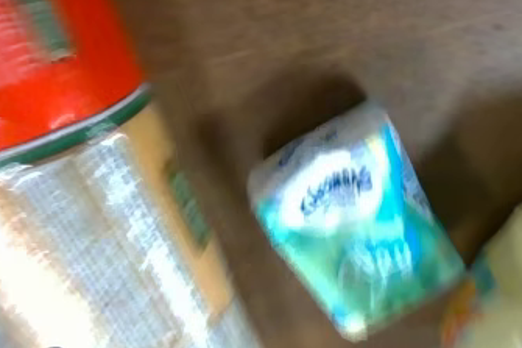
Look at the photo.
Can I get the width of the teal packet (inches)? 2.1 inches
Say the depth of the teal packet. Answer in inches. 6.5 inches
